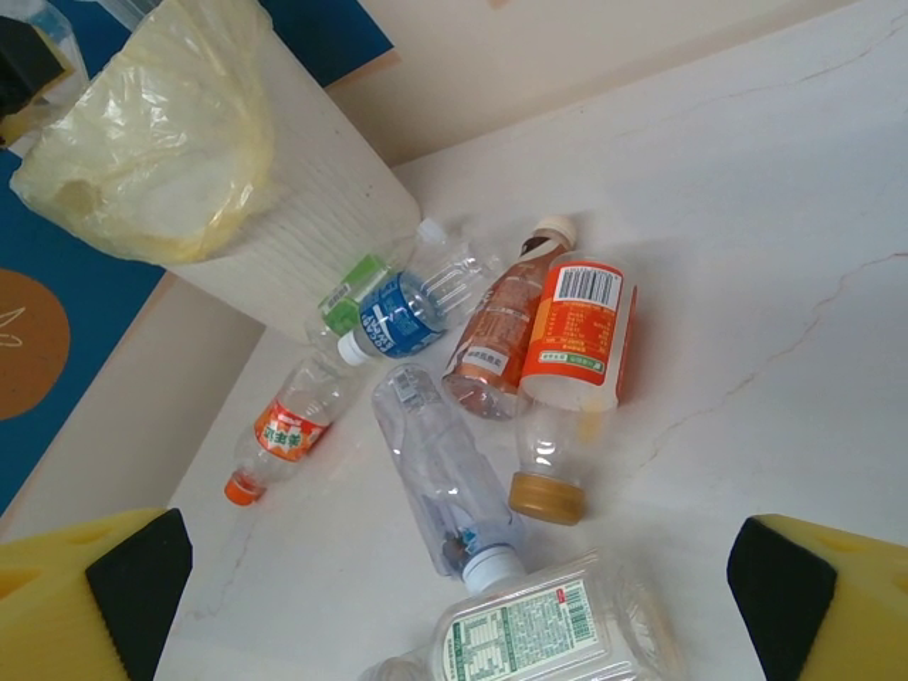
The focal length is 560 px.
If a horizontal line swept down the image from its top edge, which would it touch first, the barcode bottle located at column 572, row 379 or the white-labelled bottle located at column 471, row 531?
The barcode bottle
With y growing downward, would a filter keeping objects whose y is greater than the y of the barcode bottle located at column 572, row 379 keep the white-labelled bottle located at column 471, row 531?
Yes
